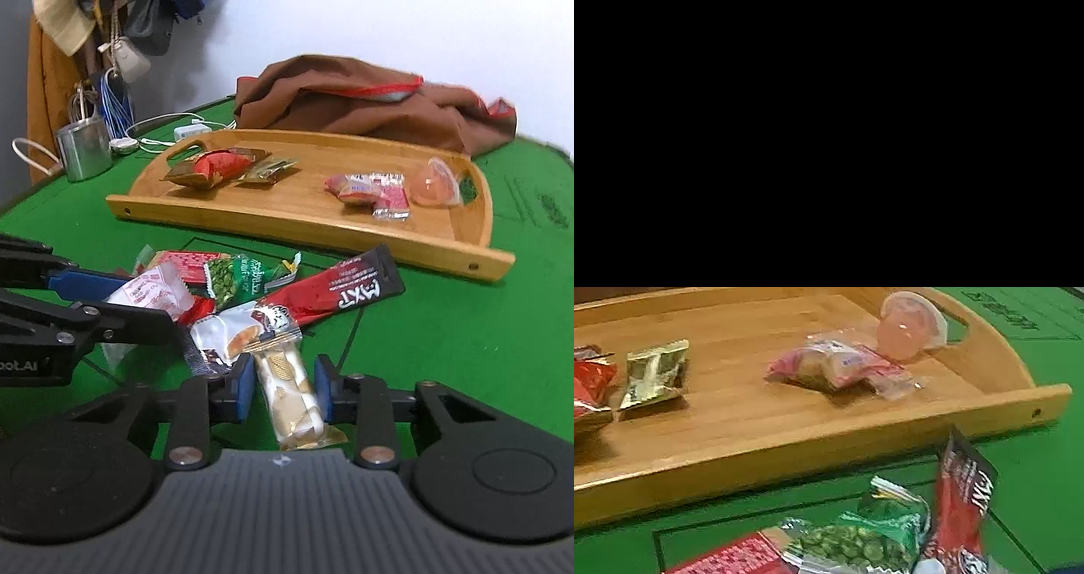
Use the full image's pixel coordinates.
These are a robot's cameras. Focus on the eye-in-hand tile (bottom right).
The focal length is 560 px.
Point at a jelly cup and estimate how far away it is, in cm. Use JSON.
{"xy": [910, 329], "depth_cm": 37.9}
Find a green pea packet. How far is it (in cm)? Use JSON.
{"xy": [873, 539], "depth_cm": 21.7}
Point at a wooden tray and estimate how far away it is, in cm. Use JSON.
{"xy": [746, 479], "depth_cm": 25.9}
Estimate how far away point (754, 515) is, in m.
0.258
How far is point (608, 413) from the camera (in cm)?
24.4
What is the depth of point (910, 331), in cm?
37.8
